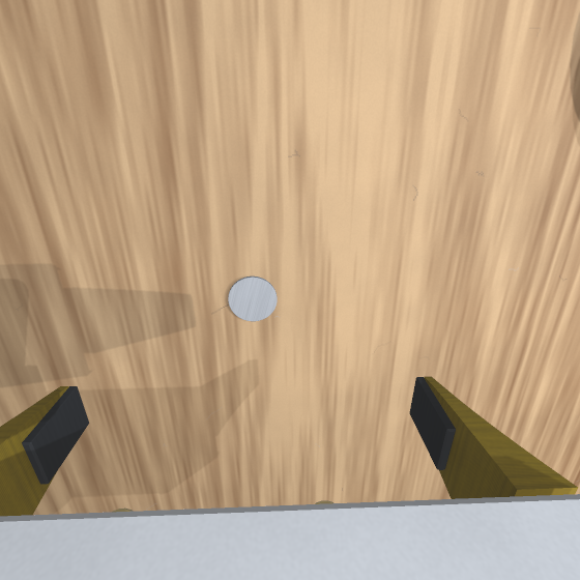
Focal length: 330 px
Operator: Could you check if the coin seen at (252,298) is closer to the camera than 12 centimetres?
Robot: No.
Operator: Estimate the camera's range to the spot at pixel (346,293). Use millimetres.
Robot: Approximately 178 millimetres.
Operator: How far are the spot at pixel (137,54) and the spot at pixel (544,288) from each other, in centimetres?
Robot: Approximately 22.8 centimetres.
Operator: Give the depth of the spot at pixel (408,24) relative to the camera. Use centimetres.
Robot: Approximately 13.3 centimetres.
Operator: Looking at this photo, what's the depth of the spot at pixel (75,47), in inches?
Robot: Approximately 5.1 inches.
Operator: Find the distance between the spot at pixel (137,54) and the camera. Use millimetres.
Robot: Approximately 131 millimetres.
